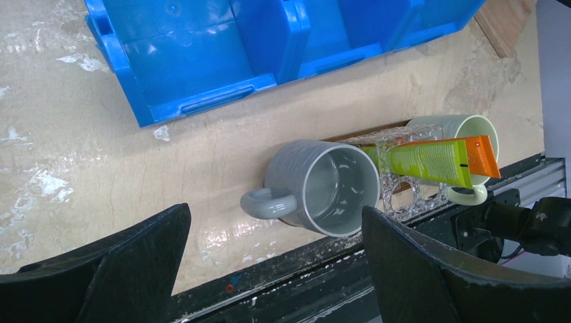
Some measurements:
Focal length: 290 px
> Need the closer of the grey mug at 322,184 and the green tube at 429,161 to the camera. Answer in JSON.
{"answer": "green tube"}
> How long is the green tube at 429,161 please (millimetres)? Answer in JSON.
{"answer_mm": 76}
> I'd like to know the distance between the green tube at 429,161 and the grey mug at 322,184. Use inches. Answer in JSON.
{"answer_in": 4.9}
